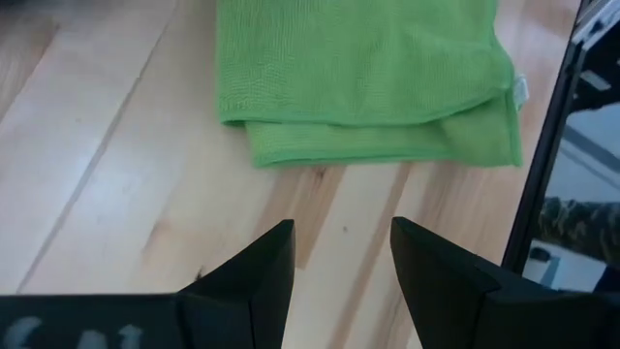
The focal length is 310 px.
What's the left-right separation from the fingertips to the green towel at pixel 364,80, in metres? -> Best guess: 0.021m right.
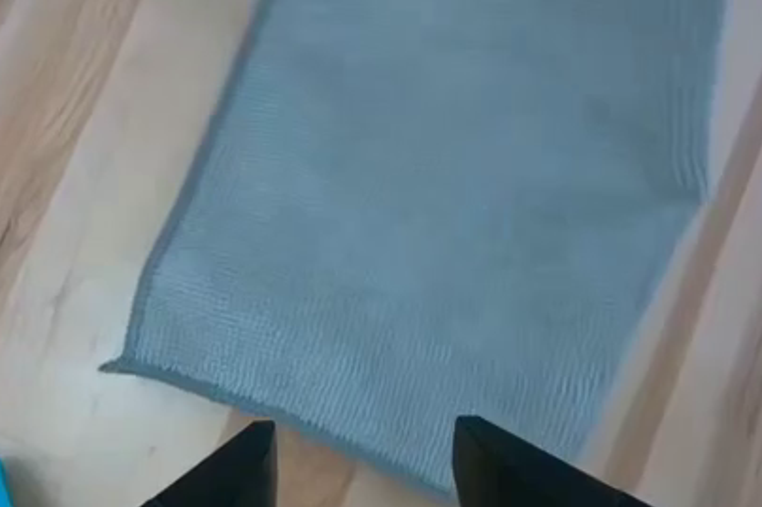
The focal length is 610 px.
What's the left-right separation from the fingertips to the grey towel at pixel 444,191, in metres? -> Best guess: 0.037m right.
